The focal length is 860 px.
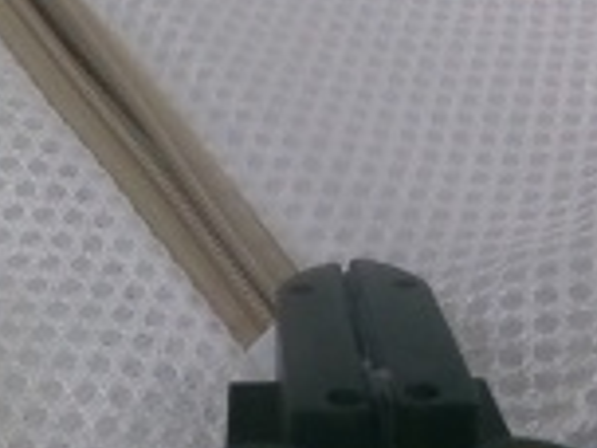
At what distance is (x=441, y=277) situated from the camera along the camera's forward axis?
0.331 ft

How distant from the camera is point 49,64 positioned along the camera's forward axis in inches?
5.03

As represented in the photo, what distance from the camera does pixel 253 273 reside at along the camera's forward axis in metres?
0.100

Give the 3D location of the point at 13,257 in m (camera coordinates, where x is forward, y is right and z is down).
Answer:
(0.098, -0.033, 0.004)

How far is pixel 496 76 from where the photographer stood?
132 mm

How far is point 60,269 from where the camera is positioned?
0.319 feet

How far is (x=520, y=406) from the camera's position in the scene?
0.293 feet

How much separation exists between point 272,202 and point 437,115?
0.031 metres

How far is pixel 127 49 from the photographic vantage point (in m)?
0.129

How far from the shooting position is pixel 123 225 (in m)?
0.102

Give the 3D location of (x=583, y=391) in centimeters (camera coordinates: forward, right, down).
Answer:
(9.0, 3.0, 1.8)

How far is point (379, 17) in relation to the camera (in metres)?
0.145

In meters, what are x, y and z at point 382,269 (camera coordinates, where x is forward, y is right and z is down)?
(0.098, 0.010, 0.005)

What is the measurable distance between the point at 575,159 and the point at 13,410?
0.079 meters

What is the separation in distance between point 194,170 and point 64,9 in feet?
0.155

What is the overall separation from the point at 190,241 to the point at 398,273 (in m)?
0.025

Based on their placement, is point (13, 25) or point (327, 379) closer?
point (327, 379)

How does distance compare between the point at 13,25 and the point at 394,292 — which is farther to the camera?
the point at 13,25

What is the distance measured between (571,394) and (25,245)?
6.3cm

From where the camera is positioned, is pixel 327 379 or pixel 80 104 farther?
pixel 80 104
